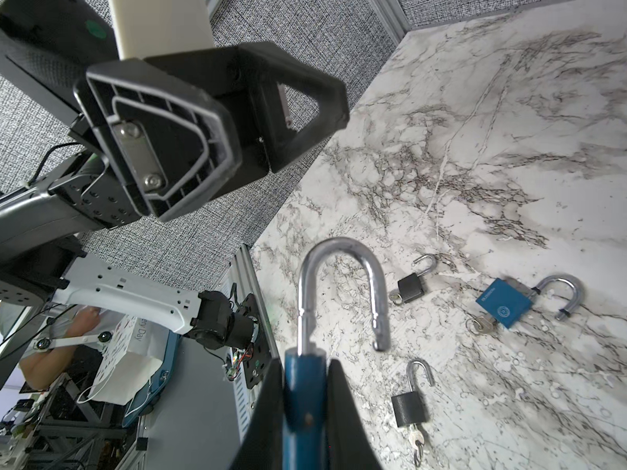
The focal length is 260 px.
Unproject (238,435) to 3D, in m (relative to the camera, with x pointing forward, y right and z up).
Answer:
(0.481, -0.135, -0.336)

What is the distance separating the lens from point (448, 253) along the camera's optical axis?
13.80 inches

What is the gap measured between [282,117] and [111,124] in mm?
82

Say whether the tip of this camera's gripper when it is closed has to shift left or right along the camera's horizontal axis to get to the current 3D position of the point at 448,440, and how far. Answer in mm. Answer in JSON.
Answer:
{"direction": "right", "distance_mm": 138}

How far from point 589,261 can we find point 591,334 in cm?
6.3

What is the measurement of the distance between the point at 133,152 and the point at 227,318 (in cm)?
45.6

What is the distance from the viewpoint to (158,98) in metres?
0.102

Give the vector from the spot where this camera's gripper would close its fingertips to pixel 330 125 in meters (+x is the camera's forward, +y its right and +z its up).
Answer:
(0.012, 0.009, 0.090)

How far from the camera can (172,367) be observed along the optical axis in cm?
79.3

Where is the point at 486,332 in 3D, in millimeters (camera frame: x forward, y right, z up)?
(285, 183, -97)

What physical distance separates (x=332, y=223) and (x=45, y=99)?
447 millimetres

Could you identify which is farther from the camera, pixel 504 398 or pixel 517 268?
pixel 517 268

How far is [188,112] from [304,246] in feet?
1.652

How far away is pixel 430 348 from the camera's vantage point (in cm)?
31.8

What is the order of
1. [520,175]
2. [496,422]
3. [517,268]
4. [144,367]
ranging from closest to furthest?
[496,422]
[517,268]
[520,175]
[144,367]

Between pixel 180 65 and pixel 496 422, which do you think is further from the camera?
pixel 496 422

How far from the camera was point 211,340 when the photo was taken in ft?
1.623

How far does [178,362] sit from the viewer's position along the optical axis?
2.602 ft

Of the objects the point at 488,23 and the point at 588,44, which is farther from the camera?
the point at 488,23

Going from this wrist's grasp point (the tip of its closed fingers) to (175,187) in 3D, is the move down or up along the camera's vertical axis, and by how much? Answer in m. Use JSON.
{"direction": "up", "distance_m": 0.068}

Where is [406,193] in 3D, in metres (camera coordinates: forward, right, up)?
(0.445, 0.158, 0.067)

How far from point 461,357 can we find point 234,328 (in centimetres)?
40.4

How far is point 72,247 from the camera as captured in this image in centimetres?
38.0

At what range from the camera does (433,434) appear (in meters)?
0.283

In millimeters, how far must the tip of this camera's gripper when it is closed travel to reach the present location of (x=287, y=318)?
448

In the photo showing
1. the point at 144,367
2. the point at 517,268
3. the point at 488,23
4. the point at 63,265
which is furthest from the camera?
the point at 144,367

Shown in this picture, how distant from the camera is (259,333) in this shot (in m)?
0.557
